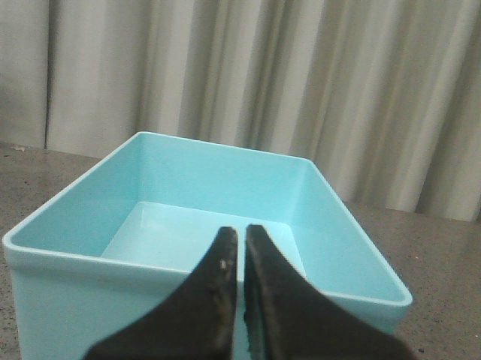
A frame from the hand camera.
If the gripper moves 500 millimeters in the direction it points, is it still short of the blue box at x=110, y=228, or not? No
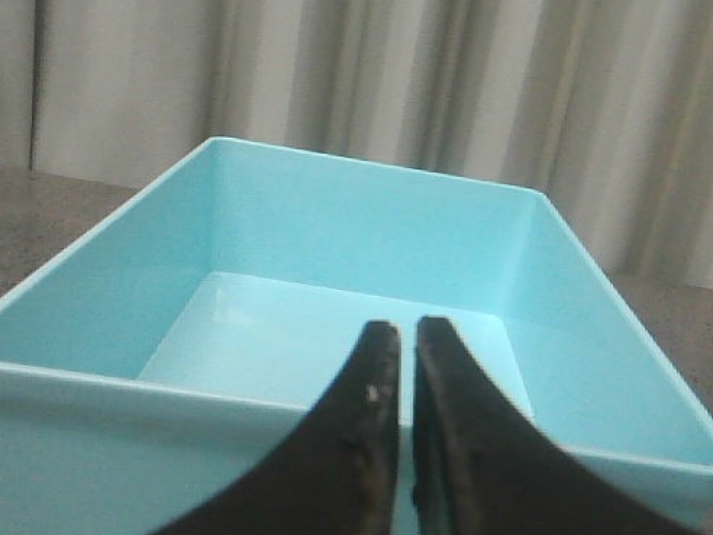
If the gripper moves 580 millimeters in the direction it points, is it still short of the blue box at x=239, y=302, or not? No
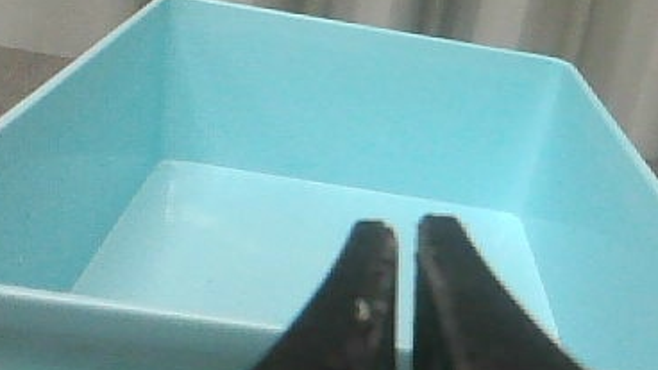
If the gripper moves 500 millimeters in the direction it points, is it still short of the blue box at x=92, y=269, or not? No
